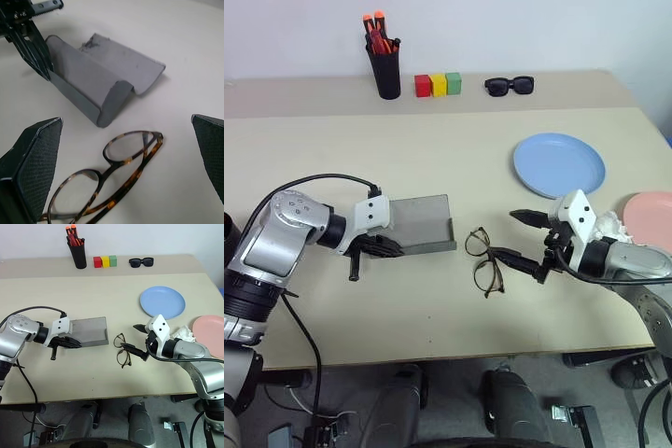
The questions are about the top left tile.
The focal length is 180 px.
* **point <38, 14> / point <95, 70> distance (metres):** 0.11
* **distance from camera to point <95, 70> (metres):** 0.21
* **distance camera to point <153, 87> (metres):** 0.24
